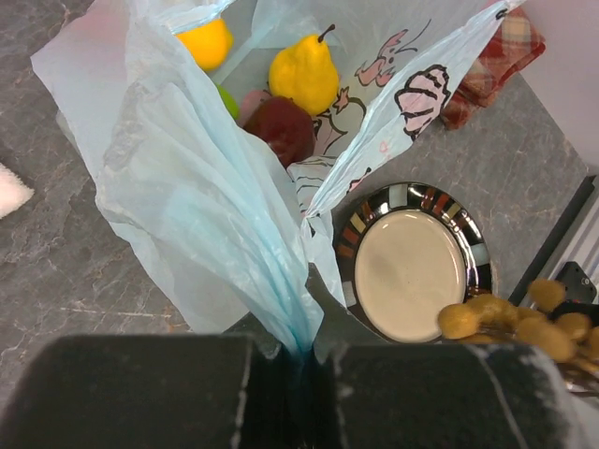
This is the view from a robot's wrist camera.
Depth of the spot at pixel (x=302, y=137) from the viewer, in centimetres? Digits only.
35
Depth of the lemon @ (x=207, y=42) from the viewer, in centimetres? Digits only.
34
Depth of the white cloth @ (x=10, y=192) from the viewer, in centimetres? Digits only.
29
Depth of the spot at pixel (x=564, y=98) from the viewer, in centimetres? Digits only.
59
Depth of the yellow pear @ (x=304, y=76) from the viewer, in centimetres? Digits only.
36
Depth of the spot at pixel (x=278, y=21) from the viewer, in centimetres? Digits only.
41
